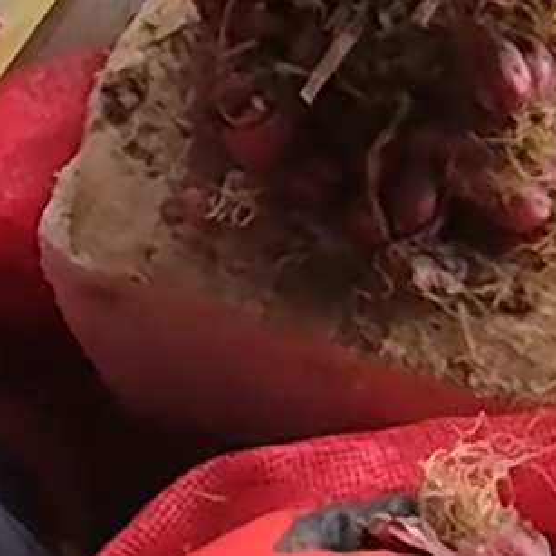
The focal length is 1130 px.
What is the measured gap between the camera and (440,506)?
1.213 feet

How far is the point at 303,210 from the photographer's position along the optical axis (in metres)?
0.57

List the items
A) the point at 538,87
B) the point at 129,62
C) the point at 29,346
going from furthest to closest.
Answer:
the point at 29,346
the point at 129,62
the point at 538,87

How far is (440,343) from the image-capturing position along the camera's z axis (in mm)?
557

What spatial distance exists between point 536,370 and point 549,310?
3.2 centimetres

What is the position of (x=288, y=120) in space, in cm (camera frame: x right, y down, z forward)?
(0.5, -7.6, 54.4)

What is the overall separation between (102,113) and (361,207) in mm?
169

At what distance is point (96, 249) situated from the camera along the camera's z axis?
0.61m

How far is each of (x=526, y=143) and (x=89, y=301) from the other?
0.851ft

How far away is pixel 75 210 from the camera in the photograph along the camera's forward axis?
2.038 feet

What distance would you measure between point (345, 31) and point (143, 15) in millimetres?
180

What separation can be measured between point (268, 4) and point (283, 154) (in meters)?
0.07

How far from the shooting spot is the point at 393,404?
56.0cm

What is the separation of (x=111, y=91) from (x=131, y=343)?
142mm

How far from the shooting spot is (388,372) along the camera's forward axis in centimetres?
56.0

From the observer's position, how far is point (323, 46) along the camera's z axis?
53.3 centimetres

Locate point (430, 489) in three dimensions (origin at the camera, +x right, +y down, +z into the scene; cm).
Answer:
(5.0, 7.0, 37.2)

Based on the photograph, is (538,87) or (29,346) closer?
(538,87)

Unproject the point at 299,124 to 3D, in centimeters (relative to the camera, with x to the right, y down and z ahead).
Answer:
(1.1, -7.6, 55.6)

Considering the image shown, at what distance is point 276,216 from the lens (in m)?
0.58

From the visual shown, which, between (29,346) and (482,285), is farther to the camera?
(29,346)

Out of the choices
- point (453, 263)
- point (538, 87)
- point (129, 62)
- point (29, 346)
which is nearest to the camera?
point (538, 87)

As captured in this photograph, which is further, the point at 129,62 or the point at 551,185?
the point at 129,62
